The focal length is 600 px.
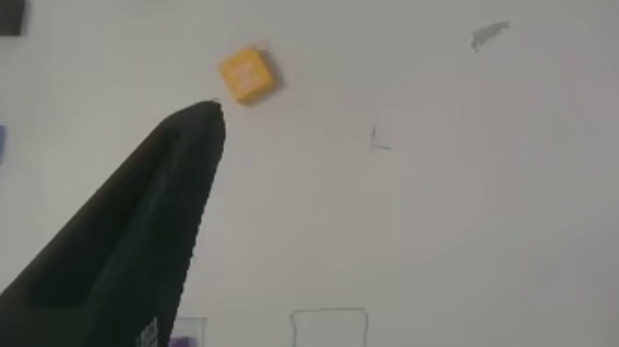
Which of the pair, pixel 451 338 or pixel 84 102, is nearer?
pixel 451 338

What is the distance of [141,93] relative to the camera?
0.447 metres

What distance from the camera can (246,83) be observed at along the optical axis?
16.24 inches

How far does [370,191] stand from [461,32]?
125 mm

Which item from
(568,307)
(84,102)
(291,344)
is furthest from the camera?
(84,102)

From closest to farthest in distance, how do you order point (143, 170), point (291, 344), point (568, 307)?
point (143, 170) → point (568, 307) → point (291, 344)

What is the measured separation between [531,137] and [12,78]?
376 mm

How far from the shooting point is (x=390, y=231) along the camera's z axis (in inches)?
15.60

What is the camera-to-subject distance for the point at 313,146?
16.31 inches

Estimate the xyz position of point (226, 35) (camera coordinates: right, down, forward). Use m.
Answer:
(-0.058, -0.098, 0.437)

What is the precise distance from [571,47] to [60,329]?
1.244 ft

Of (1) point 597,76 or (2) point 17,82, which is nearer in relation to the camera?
(1) point 597,76

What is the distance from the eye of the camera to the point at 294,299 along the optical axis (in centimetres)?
40.6

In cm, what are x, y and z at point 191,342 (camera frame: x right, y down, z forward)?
(-7.7, 11.2, 41.9)

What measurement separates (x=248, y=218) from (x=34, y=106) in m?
0.182

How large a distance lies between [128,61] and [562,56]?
30.7 centimetres

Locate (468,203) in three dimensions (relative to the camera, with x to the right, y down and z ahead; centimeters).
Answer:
(10.5, 2.0, 38.6)

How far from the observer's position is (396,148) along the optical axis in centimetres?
40.1

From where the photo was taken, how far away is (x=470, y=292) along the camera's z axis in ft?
1.247

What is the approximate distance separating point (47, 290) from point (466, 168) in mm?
332

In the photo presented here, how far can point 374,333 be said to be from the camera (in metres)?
0.391

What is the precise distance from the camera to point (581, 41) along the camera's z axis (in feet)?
1.247

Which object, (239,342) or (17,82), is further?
(17,82)
